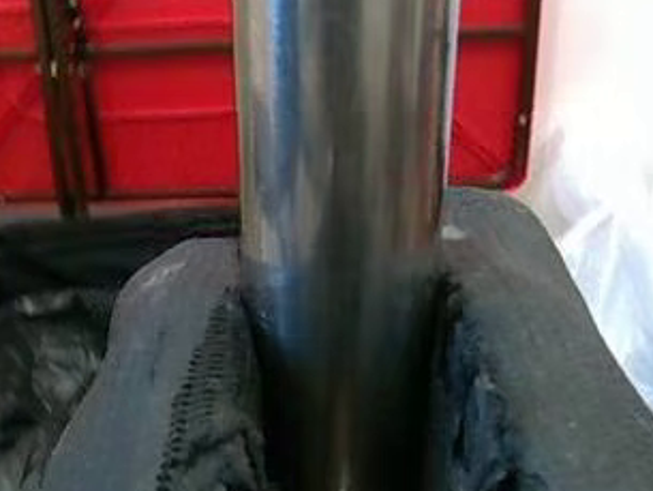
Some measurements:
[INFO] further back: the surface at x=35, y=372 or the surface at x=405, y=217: surface at x=35, y=372
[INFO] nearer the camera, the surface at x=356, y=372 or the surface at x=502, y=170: surface at x=356, y=372
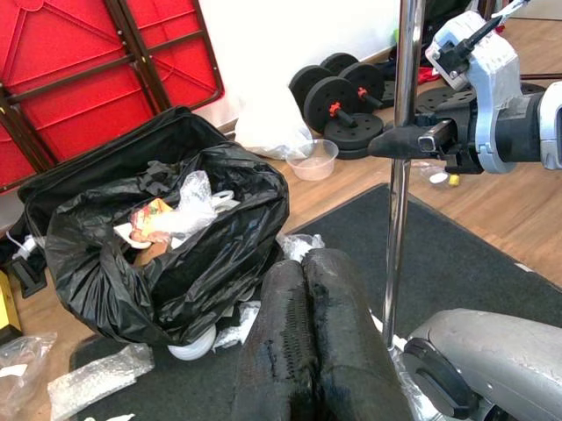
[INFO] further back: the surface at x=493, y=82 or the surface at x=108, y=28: surface at x=108, y=28
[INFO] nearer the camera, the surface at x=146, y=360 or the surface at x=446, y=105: surface at x=446, y=105
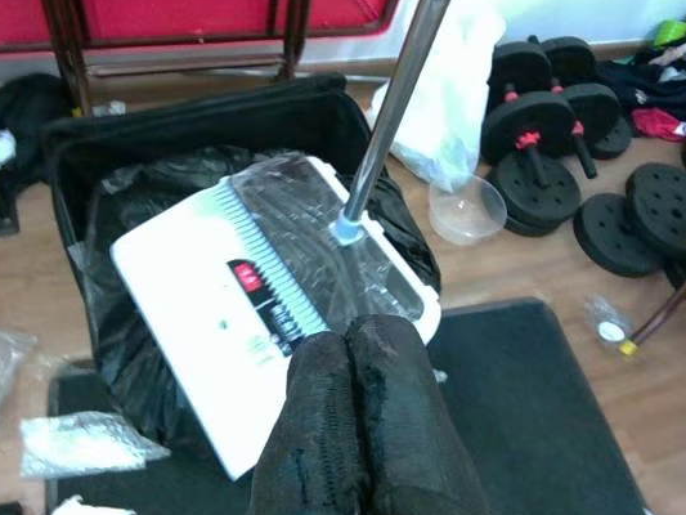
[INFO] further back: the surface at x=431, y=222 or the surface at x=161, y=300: surface at x=431, y=222
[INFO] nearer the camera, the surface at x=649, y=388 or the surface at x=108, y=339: surface at x=108, y=339
